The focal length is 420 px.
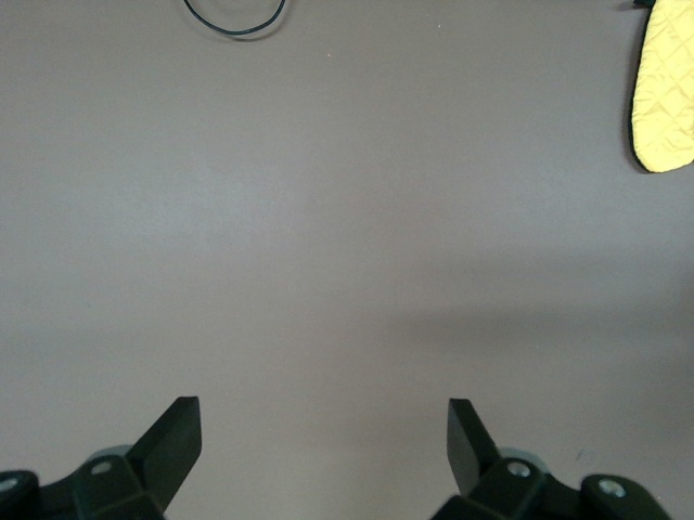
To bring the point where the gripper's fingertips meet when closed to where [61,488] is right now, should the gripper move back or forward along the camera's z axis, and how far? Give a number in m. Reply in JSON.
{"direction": "back", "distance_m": 0.060}

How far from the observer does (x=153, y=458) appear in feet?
0.386

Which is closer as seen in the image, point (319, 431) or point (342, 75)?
point (342, 75)

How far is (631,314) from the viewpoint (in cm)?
60.1

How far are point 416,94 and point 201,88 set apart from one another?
29.5 centimetres

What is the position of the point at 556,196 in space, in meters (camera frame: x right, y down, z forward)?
(0.290, -0.096, 0.587)

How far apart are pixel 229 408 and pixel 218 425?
0.098 ft

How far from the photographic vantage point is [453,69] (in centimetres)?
57.2

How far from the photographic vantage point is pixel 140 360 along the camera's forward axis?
0.601m

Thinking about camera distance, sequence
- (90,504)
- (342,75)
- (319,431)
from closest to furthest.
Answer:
(90,504) → (342,75) → (319,431)

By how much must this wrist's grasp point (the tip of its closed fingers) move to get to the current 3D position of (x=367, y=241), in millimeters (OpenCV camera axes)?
(34, -95, 425)

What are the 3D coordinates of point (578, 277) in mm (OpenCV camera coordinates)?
(325, 19, 596)

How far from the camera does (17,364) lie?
600 millimetres

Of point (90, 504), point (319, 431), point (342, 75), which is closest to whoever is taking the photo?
point (90, 504)

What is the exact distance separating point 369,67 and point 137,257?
1.366 ft

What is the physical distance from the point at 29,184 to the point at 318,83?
0.425 meters

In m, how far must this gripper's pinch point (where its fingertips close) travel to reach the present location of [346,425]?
0.478

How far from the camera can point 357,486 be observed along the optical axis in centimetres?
61.8

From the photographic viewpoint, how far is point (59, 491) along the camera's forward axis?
0.107 meters

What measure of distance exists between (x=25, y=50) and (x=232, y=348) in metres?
0.492

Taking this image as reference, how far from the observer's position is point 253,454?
2.012 feet

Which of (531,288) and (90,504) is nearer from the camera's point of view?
(90,504)

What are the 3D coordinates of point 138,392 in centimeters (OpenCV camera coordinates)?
(-30.7, 18.6, 60.5)

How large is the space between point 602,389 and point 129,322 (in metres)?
0.691

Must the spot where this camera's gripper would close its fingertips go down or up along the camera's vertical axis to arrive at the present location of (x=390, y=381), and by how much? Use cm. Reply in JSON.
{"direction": "down", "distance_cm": 10.7}

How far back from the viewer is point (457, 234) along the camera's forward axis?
1.934 ft
